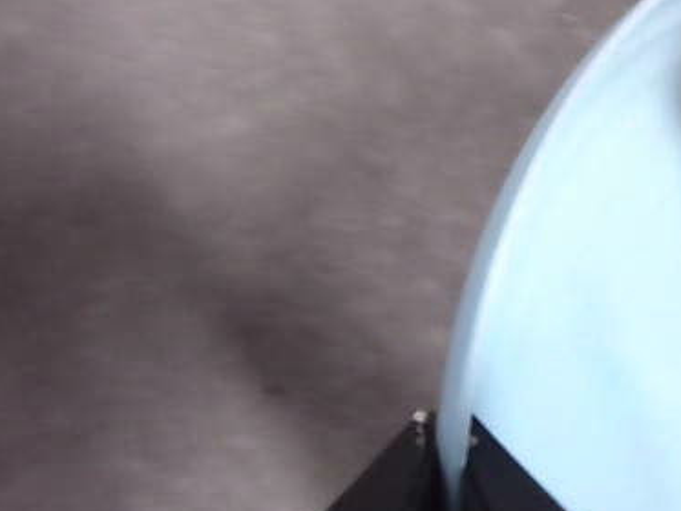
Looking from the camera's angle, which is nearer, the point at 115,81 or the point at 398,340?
the point at 398,340

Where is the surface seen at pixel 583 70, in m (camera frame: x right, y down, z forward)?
(0.039, -0.030, 0.132)

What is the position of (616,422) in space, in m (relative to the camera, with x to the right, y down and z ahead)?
(0.054, 0.033, 0.157)

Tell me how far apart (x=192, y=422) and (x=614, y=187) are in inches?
7.22

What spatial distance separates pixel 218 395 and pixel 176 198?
7.6 cm

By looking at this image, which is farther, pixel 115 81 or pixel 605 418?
pixel 115 81

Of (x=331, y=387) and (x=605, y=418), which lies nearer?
(x=605, y=418)

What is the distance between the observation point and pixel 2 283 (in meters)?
0.298

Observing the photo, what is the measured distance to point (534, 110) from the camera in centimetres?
36.6

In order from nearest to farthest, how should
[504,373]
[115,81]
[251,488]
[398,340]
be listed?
[504,373] < [251,488] < [398,340] < [115,81]

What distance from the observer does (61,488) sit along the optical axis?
0.278m

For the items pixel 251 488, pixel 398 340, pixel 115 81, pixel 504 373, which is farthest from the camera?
pixel 115 81

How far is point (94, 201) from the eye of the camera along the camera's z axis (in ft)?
1.029

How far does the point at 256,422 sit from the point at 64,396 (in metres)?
0.062

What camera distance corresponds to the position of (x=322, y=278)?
31.6cm

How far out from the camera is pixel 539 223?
14.5 centimetres

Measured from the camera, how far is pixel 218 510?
282 millimetres

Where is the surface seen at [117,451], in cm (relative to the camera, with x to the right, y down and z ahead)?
(-7.2, 6.5, 28.4)

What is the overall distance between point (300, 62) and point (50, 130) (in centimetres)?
10.0

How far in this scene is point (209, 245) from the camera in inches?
12.34

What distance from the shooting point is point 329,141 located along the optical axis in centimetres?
33.9

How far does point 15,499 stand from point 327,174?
0.514ft
